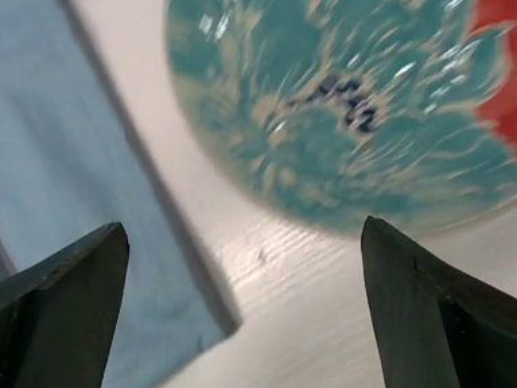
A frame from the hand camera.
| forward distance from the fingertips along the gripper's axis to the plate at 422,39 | 117 mm |
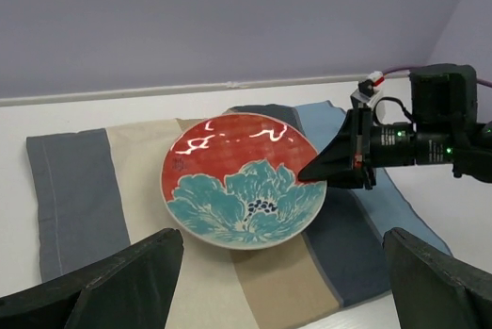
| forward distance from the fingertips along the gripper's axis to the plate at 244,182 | 262 mm |
